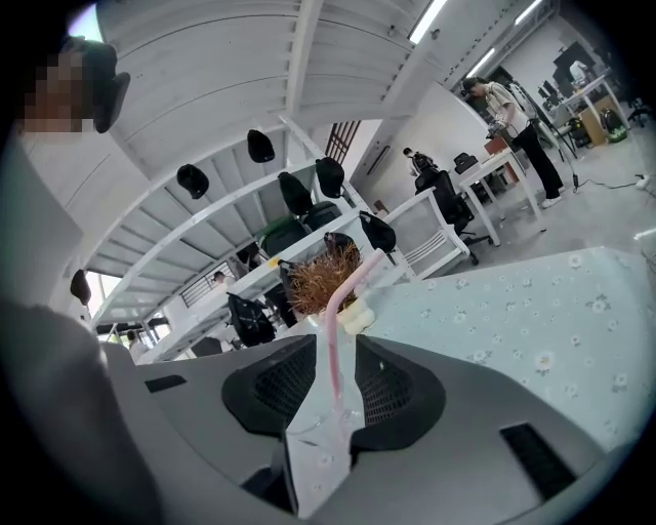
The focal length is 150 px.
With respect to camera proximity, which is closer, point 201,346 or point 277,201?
point 277,201

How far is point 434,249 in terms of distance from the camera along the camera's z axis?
954 mm

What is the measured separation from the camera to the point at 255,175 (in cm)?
118.3

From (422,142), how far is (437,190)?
8.870 ft

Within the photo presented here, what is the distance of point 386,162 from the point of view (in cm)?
410.5

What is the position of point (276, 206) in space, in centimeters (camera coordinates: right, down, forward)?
(-43.5, -41.5, 110.9)

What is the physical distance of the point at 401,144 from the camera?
345.5cm

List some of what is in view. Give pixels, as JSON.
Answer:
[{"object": "straw", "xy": [346, 285]}, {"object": "cup", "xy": [320, 418]}]

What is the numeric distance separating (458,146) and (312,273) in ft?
14.48

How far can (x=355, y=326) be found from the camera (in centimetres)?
39.1

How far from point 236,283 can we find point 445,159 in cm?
462.7

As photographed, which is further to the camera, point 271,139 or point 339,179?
point 271,139

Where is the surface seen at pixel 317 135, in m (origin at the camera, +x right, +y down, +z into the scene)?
(-0.463, -3.670, 3.805)

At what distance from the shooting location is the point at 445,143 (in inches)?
102.99

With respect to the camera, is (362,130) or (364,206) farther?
(362,130)

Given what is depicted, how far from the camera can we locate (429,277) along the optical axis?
0.93 meters

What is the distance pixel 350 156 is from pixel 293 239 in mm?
4231

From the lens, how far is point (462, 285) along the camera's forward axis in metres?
0.26
